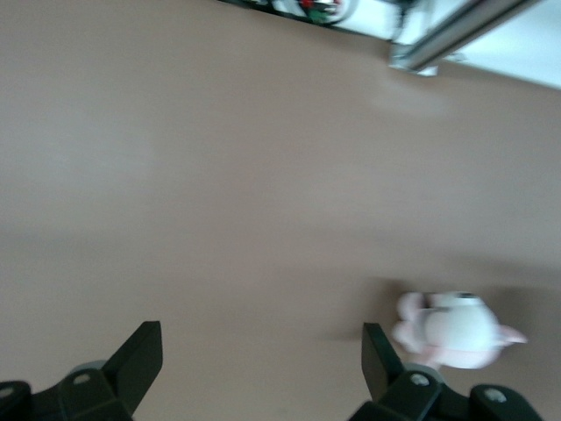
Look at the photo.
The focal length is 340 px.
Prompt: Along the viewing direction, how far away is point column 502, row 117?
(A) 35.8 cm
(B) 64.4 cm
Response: B

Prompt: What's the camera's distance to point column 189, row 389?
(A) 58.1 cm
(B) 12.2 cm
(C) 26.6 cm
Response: A

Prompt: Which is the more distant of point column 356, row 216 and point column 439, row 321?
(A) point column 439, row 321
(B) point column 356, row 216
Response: B

